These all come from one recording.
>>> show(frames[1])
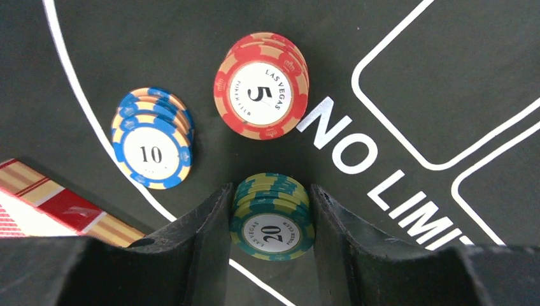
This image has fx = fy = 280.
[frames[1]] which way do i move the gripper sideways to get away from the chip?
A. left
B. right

B

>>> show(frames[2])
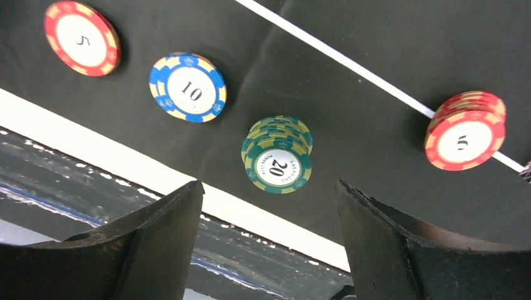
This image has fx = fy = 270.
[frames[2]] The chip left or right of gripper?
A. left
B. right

A

